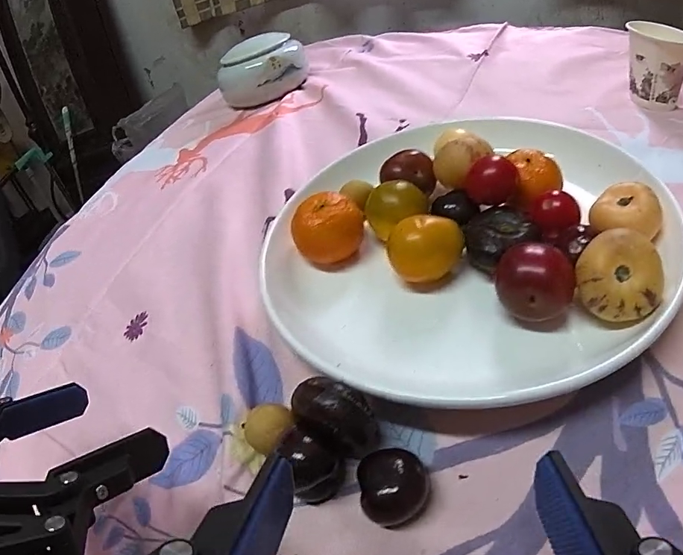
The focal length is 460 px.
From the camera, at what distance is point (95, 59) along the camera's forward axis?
54.23 inches

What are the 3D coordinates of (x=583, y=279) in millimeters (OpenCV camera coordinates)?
(115, -2, 198)

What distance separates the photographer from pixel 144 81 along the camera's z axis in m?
1.58

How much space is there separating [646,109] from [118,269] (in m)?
0.53

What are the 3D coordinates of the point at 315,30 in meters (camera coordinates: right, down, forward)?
(-0.102, -0.735, 1.224)

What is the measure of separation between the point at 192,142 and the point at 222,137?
0.06 metres

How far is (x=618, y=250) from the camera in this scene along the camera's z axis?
7.47 inches

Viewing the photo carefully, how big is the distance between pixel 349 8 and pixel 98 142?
103.2cm

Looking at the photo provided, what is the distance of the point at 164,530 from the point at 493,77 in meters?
0.53

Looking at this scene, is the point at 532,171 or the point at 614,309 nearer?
the point at 614,309

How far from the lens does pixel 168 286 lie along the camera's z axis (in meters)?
0.36

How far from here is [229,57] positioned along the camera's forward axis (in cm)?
61.6

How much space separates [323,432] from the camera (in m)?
0.18

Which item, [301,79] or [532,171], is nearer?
[532,171]

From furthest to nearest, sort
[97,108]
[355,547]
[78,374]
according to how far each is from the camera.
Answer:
[97,108]
[78,374]
[355,547]

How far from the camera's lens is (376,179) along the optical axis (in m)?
0.34

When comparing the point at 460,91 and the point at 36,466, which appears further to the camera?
the point at 460,91

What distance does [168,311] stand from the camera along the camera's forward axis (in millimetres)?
333

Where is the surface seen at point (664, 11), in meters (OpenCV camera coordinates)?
(0.719, -0.687, 0.763)

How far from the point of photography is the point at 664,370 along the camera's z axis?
181mm

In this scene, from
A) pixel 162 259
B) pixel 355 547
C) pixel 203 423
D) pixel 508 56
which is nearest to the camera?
pixel 355 547

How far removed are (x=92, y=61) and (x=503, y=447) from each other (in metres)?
1.79

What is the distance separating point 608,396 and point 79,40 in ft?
5.95
